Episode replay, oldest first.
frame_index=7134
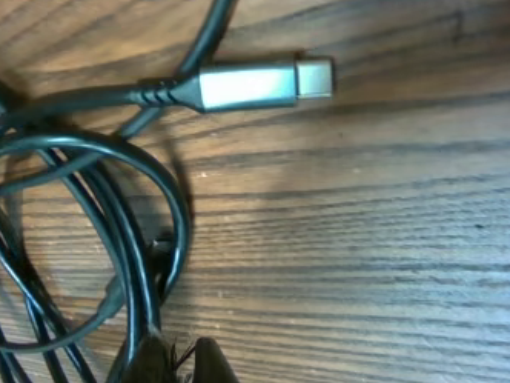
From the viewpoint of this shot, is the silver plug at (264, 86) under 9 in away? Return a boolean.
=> True
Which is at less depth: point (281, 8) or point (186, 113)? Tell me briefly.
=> Should be point (281, 8).
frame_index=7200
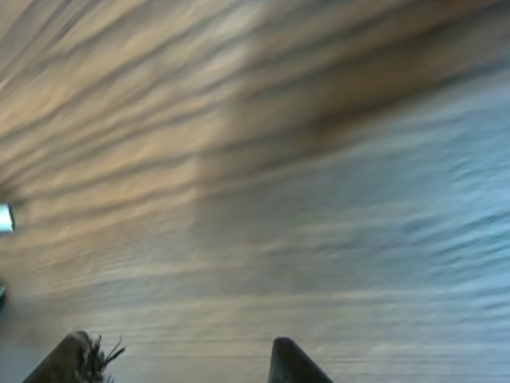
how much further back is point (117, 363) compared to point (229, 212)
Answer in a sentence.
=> Point (117, 363) is 3.0 in farther back.
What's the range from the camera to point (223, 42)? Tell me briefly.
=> Roughly 4.0 in from the viewpoint.
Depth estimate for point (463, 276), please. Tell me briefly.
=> Roughly 4.6 in from the viewpoint.
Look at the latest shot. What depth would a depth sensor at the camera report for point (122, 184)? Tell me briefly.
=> About 5.4 in from the camera.
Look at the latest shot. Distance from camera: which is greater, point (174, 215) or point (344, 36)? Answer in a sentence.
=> Point (174, 215), it's more distant.
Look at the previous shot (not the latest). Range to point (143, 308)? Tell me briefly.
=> Roughly 5.9 in from the viewpoint.
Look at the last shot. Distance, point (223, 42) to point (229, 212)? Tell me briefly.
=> Straight line: 1.8 in.
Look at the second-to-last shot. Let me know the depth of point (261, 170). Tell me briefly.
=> About 5.0 in from the camera.
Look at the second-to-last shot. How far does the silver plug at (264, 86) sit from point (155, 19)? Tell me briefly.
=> 1.4 in or so.
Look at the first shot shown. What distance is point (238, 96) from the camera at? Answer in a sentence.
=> The depth is 4.3 in.
